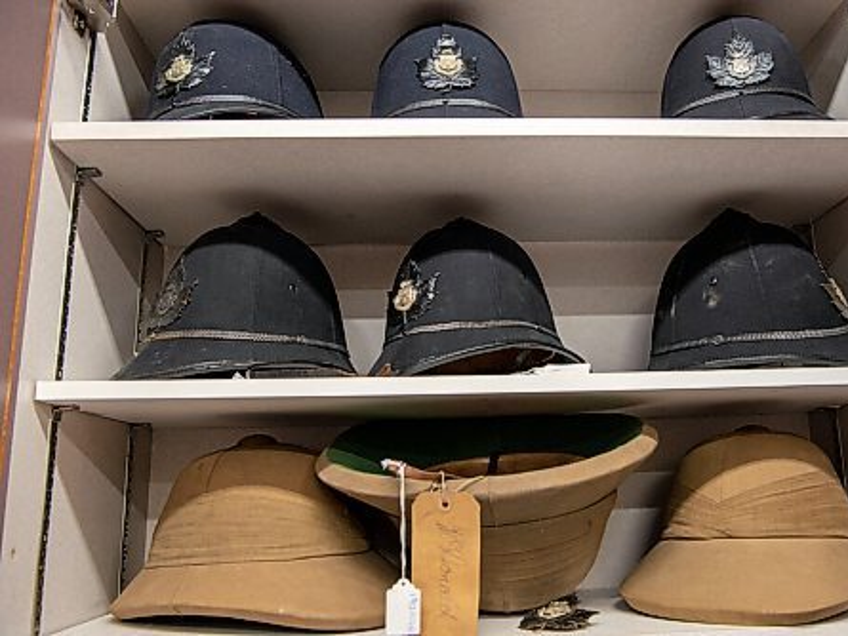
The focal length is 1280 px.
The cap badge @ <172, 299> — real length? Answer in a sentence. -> The real-world length of the cap badge @ <172, 299> comes to approximately 0.08 meters.
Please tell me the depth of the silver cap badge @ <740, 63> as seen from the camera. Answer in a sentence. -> The estimated depth of the silver cap badge @ <740, 63> from the camera is 1.43 meters.
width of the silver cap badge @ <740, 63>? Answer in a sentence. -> The silver cap badge @ <740, 63> is approximately 0.07 meters in width.
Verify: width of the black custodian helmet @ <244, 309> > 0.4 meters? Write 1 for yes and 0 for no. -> 0
